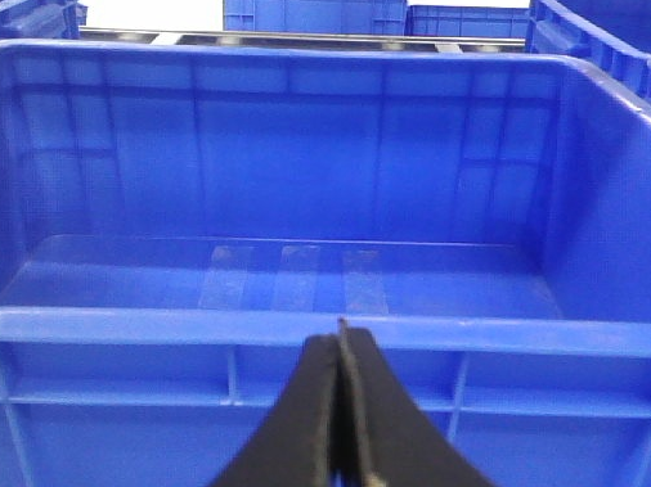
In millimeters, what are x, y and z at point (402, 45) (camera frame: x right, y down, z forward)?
(135, -348, 1098)

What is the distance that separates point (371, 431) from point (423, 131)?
16.22 inches

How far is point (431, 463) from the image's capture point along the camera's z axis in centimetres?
7.4

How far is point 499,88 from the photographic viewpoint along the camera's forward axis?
1.496 ft

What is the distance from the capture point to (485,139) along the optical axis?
0.477 metres

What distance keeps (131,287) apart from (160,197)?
0.077 meters

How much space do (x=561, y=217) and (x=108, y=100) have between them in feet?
1.111

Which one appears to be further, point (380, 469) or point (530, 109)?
point (530, 109)

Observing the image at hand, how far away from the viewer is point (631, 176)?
359 millimetres

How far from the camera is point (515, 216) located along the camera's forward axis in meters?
0.511

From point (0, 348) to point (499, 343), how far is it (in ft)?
0.467

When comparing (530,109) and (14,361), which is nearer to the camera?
(14,361)

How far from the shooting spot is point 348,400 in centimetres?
9.1

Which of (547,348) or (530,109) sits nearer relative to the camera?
(547,348)

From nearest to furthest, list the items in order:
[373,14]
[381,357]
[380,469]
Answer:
[380,469], [381,357], [373,14]

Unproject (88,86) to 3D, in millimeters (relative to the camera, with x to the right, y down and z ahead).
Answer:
(-171, -113, 455)

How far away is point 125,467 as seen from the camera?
8.59 inches

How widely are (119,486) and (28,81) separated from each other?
33.6cm

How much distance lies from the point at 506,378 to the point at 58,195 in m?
0.412

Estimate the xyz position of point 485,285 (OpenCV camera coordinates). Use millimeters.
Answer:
(121, 32, 482)

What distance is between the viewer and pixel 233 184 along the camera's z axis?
495 mm

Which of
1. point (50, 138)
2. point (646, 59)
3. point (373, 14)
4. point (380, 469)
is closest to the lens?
point (380, 469)

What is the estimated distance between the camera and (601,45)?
504 mm
